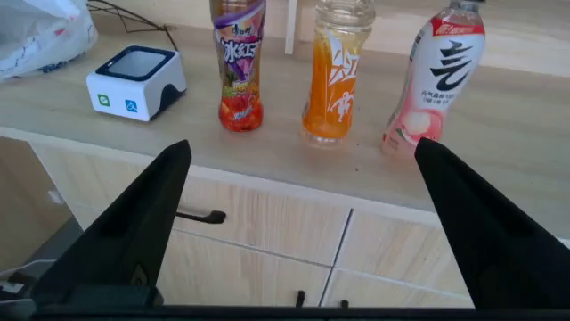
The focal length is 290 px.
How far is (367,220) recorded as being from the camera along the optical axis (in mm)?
341

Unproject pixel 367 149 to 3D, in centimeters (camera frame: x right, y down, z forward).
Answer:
(11.4, -1.7, 40.4)

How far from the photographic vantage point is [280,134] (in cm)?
42.9

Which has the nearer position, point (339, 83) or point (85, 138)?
point (339, 83)

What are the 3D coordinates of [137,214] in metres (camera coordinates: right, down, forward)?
(-0.042, 0.015, 0.082)

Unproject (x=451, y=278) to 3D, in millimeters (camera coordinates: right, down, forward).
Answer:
(225, 158, 393)

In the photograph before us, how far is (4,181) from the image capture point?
44.48 inches

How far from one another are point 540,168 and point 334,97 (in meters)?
0.333

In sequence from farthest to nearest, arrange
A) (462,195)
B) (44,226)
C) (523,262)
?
(44,226), (462,195), (523,262)

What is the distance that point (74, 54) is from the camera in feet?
1.835

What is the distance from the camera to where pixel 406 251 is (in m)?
0.367

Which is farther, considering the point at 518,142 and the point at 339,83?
the point at 518,142

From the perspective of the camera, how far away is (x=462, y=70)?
0.773 feet

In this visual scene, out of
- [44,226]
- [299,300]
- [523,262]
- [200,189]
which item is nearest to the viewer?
[523,262]

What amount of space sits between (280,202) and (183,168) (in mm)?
233

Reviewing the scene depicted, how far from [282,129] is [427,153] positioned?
333 mm

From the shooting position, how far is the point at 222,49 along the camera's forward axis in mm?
334

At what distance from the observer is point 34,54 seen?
50.6 centimetres

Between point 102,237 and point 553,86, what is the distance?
0.774 m

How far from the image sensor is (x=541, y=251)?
0.071 m

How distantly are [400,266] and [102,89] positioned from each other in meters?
0.474

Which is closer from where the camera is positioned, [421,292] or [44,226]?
[421,292]

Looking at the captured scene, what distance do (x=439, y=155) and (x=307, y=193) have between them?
0.237 m
